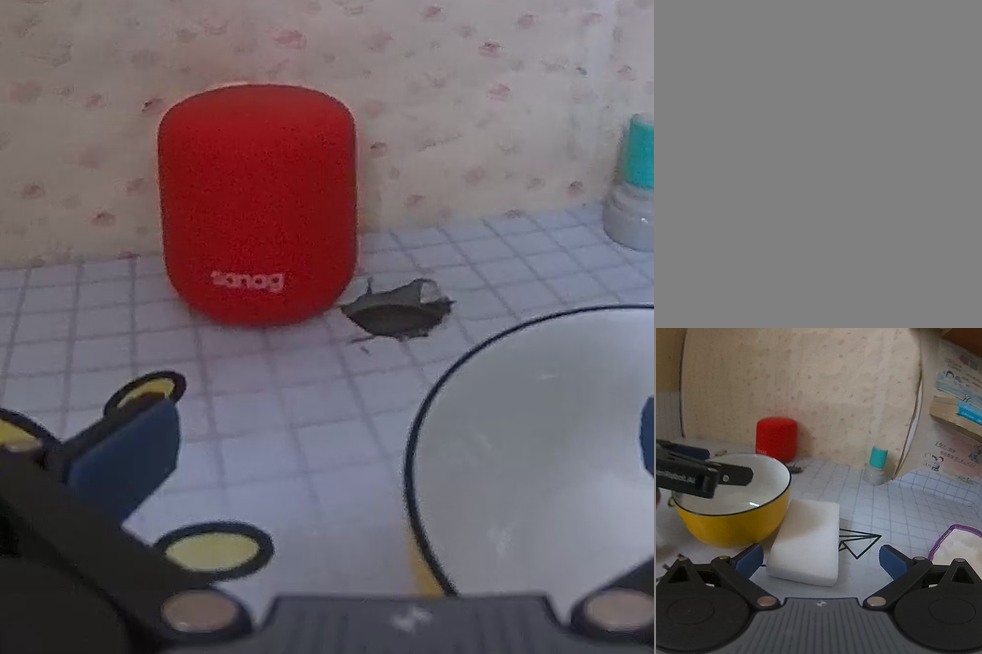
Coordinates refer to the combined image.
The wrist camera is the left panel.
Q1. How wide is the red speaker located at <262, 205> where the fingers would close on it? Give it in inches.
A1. 3.1in

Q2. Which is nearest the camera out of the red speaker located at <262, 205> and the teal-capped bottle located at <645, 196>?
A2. The red speaker

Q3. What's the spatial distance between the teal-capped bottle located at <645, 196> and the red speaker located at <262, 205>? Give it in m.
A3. 0.195m

